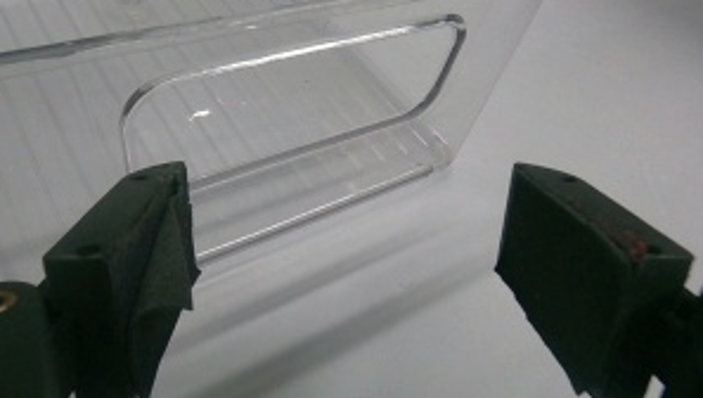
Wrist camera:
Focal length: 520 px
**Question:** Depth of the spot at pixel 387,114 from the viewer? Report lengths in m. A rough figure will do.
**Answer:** That's 0.21 m.

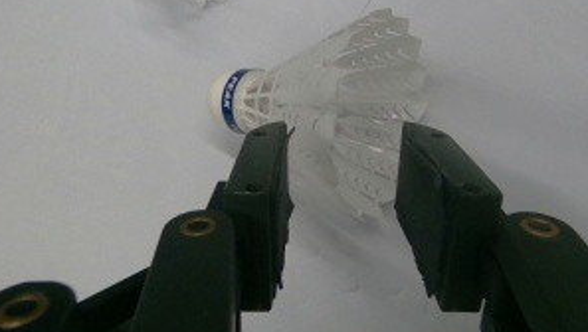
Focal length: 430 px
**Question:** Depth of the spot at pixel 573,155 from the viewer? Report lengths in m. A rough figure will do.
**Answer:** That's 0.14 m.

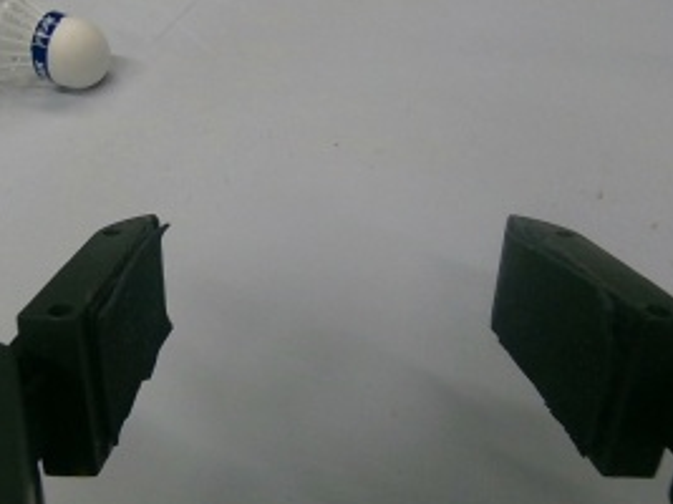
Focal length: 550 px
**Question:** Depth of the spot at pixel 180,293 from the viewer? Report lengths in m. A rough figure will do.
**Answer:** That's 0.14 m.

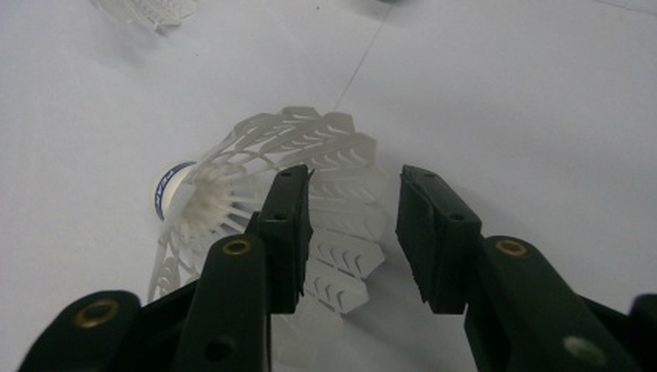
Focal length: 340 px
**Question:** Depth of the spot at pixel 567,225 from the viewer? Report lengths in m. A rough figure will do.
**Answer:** That's 0.12 m.

